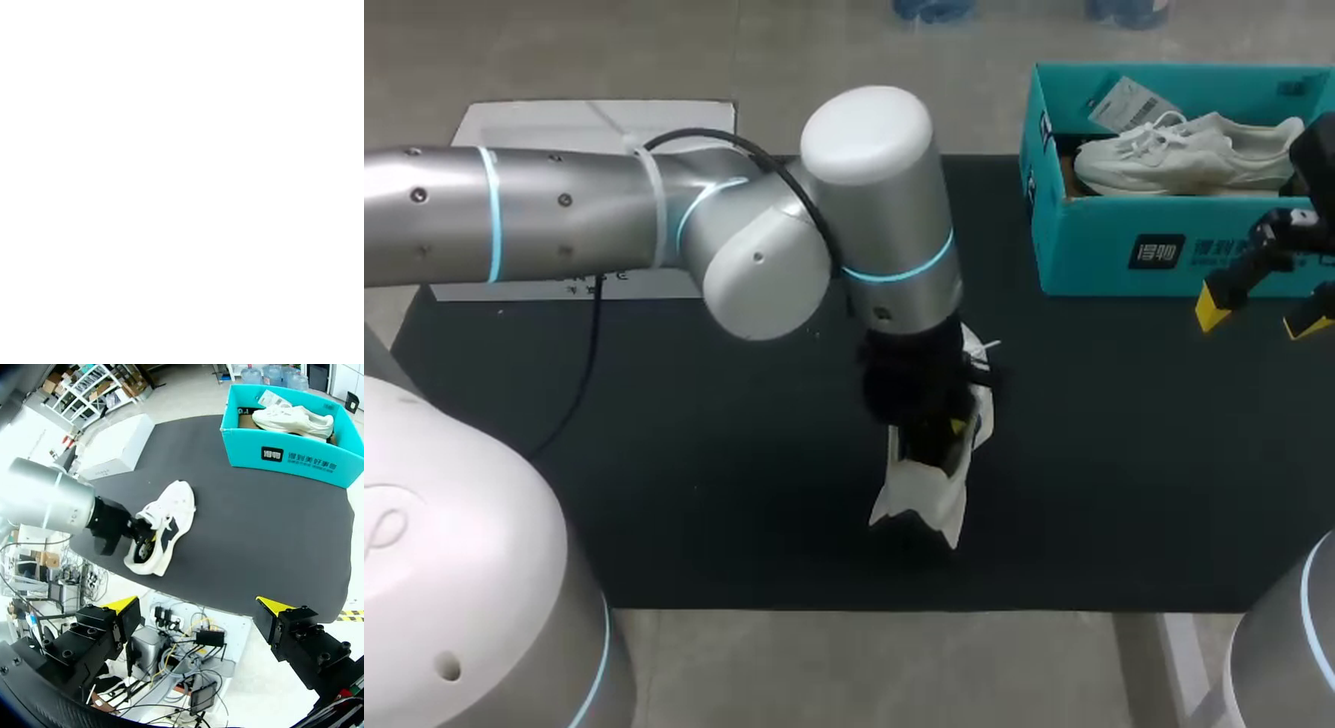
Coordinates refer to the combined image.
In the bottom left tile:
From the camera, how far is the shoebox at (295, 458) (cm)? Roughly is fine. About 28cm.
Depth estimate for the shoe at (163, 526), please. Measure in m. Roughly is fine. About 0.39m.
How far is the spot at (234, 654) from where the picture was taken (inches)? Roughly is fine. About 35in.
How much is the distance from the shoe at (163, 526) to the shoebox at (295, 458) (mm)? About 386mm.
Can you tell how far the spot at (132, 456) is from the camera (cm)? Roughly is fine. About 57cm.
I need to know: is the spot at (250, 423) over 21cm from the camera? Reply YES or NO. YES.
